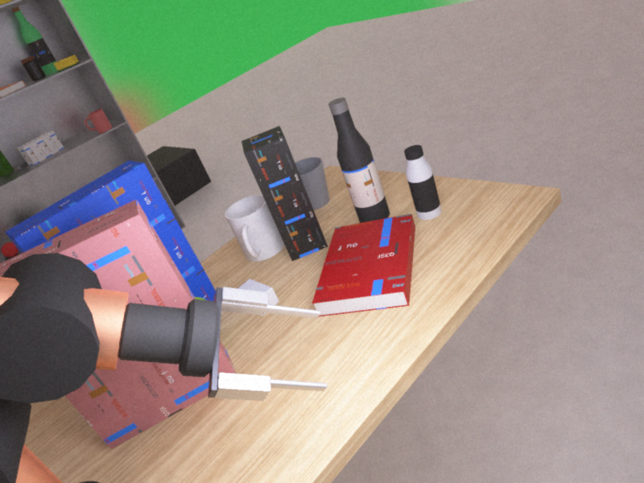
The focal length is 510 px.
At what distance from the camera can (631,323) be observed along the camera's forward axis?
53.20 inches

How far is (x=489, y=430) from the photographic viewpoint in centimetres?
123.3

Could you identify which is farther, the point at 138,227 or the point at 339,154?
the point at 339,154

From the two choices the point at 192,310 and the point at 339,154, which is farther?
the point at 339,154

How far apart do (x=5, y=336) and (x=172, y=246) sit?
1.285 ft

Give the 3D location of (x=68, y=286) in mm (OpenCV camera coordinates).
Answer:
(-234, 42, 474)

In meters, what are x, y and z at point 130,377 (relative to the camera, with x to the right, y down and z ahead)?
(-0.244, 0.173, 0.655)

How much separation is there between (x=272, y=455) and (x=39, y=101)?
2538 mm

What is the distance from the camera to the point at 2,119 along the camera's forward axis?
2450 millimetres

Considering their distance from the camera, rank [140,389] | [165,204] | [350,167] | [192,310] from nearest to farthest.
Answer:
[192,310]
[140,389]
[165,204]
[350,167]

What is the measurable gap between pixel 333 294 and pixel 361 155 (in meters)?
0.26

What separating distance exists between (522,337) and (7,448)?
1.29 metres

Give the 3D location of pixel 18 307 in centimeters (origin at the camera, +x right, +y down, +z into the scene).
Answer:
(-25.1, 5.4, 42.4)

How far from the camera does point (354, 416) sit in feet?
1.97

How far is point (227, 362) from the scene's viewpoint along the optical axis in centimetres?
70.2

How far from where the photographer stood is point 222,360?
0.70 meters

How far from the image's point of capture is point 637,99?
7.683 ft

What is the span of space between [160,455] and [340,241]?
42.5 cm

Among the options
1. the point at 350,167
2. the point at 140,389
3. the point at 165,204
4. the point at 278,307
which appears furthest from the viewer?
the point at 350,167

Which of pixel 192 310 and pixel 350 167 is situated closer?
pixel 192 310

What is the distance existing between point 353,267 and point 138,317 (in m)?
0.38

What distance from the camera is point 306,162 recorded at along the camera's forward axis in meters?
1.09

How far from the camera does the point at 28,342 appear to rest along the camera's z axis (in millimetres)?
436
